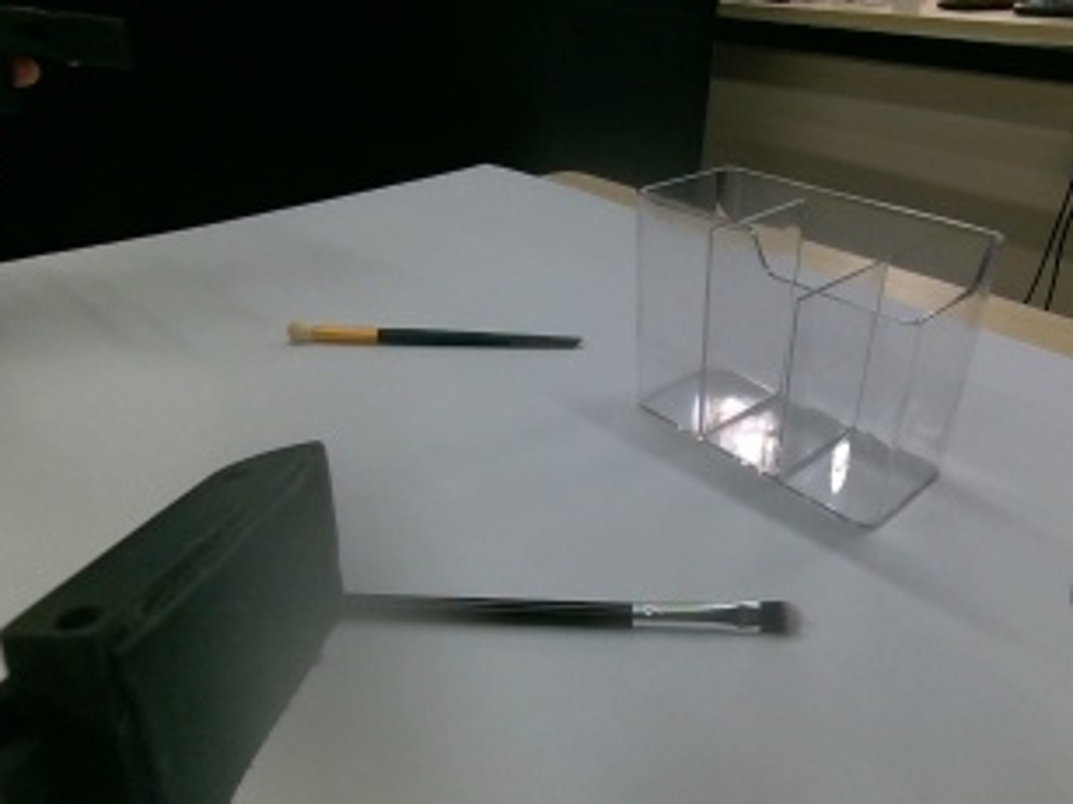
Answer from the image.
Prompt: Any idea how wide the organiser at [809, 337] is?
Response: around 13.2 cm

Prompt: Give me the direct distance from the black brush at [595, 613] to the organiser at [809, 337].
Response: around 11.7 cm

